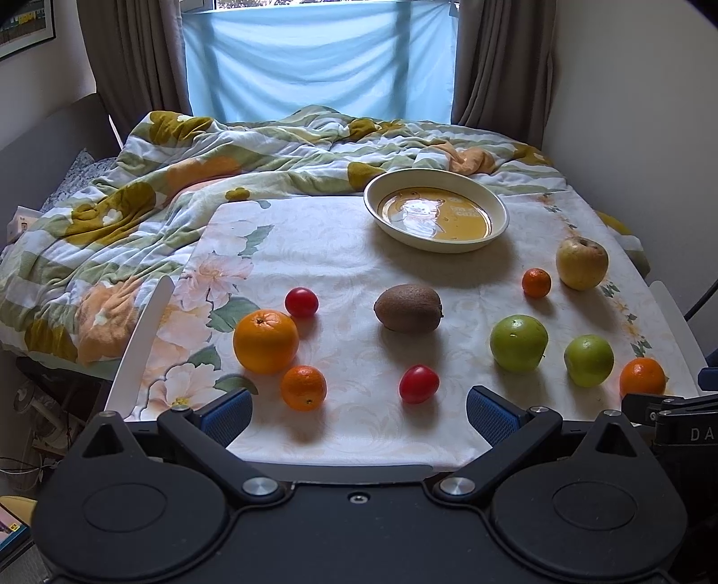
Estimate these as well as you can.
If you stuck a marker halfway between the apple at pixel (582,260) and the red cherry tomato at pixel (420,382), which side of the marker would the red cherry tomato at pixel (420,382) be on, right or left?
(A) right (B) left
(B)
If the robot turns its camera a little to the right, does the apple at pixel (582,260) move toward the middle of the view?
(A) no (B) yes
(B)
